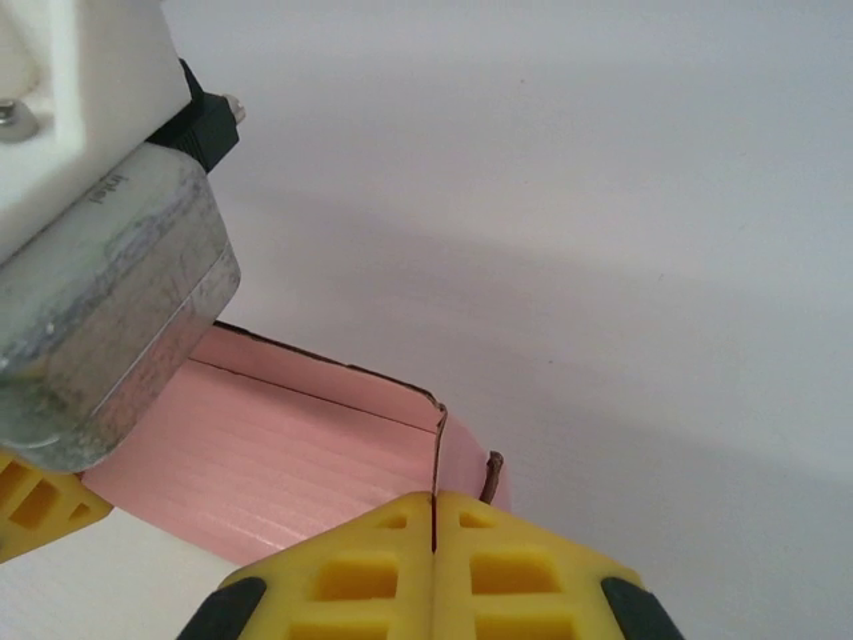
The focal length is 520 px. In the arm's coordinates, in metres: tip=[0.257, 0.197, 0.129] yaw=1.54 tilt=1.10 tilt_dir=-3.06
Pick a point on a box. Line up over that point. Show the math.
Box: pixel (307, 440)
Spot straight below the gripper: (508, 609)
Offset right in the picture ≈ -0.035 m
Offset up in the picture ≈ 0.025 m
Picture right, in the arm's axes = (cos(yaw), sin(yaw)) = (cos(1.54), sin(1.54)) = (0.031, 1.000)
Picture up, in the arm's axes = (-sin(yaw), cos(yaw)) = (-1.000, 0.031)
Move = offset right × picture right + offset up × picture up = -0.035 × (0.031, 1.000) + 0.025 × (-1.000, 0.031) = (-0.026, -0.034) m
New position = tip + move = (0.257, 0.197) + (-0.026, -0.034) = (0.231, 0.163) m
Distance to move = √((-0.026)² + (-0.034)²) = 0.043 m
Lined up before the move (within 0.02 m)? 0.043 ≥ 0.02, so no
